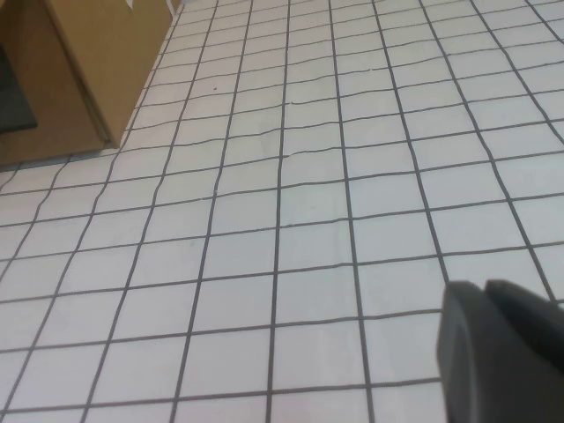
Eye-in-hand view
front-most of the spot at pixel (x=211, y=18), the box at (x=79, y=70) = box at (x=79, y=70)
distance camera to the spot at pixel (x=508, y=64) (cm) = 44
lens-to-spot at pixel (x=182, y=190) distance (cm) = 40
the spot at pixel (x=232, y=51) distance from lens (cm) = 56
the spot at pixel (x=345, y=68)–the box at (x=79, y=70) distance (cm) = 23
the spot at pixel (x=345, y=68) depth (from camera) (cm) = 49
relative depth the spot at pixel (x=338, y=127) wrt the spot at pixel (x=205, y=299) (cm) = 11
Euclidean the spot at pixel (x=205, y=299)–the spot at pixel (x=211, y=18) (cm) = 44
